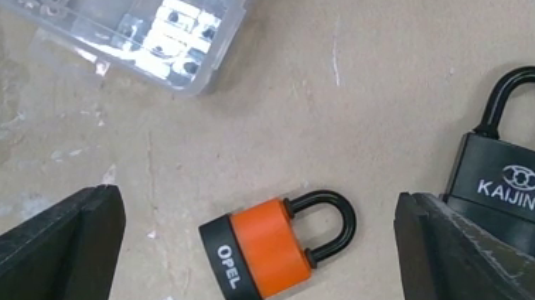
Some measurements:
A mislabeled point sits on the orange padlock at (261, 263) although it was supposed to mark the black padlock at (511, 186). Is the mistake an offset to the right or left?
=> left
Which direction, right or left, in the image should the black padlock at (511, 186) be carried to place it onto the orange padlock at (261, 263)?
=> left
